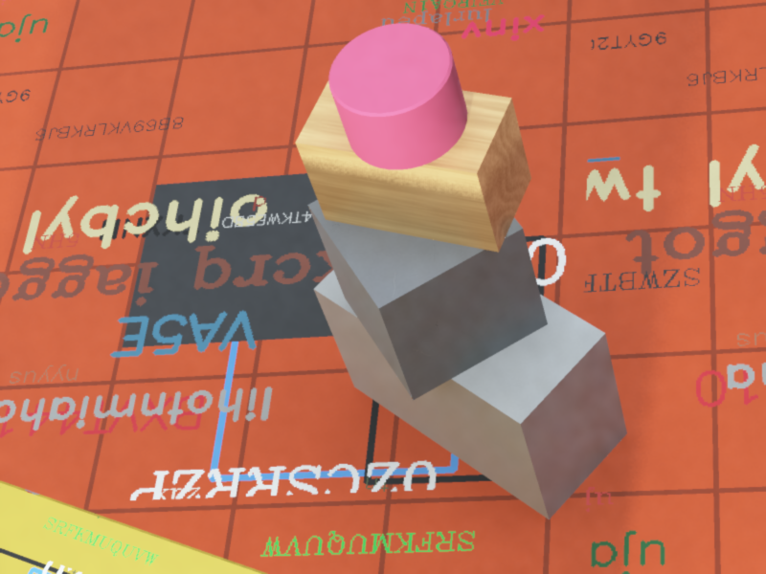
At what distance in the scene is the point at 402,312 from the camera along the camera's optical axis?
0.499m

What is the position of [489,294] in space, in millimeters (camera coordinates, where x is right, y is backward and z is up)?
(30, -512, -2)

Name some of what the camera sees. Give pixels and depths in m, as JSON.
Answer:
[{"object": "block", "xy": [434, 298], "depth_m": 0.501}]

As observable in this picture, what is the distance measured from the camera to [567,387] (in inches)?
20.71

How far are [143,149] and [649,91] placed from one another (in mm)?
188

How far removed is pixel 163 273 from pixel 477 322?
16.9cm

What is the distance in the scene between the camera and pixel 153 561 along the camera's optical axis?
383 millimetres

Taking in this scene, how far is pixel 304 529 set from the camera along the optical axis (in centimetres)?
57.4

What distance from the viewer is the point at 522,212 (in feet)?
2.071

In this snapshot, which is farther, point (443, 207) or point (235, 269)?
point (235, 269)

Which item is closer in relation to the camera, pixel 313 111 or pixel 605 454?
pixel 313 111

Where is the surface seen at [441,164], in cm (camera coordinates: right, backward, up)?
(1.5, -47.5, 3.2)

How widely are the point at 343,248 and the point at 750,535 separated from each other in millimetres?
148

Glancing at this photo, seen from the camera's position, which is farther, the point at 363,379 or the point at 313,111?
the point at 363,379

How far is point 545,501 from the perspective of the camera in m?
0.550

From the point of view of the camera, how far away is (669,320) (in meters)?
0.591

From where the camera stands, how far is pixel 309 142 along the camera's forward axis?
490 mm

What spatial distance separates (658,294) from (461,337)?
104 millimetres
